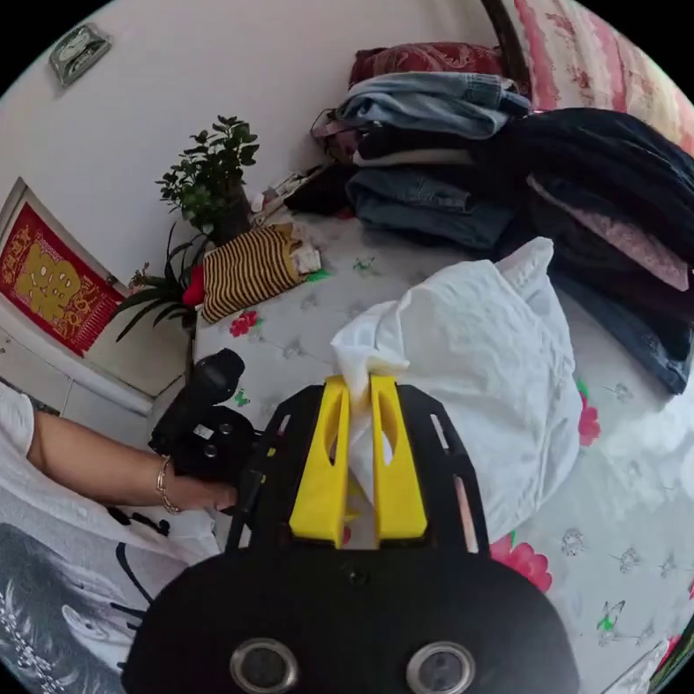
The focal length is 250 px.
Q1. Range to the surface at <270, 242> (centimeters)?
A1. 62.7cm.

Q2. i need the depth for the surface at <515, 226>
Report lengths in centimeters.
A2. 38.9cm.

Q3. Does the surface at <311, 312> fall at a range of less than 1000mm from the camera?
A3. Yes.

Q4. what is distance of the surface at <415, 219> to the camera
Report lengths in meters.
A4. 0.454m.

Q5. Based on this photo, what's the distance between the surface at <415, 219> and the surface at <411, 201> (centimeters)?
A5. 3.6cm.

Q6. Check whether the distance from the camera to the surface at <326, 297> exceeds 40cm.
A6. Yes.

